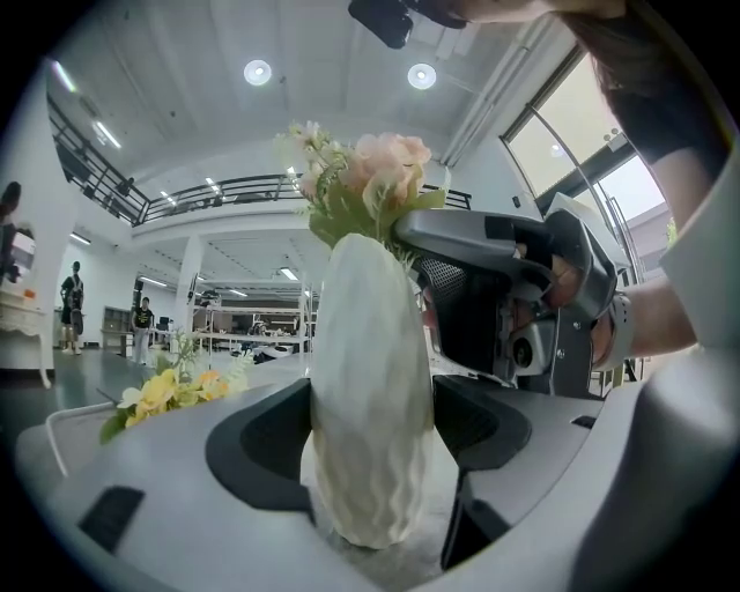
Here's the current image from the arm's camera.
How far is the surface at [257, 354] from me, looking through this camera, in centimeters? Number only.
213.3

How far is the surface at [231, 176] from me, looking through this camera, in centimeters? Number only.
374.7

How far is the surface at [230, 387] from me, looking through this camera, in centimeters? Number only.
12.7

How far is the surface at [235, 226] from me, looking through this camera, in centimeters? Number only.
223.9

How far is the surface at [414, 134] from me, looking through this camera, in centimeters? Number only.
325.5

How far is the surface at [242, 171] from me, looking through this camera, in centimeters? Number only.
371.6

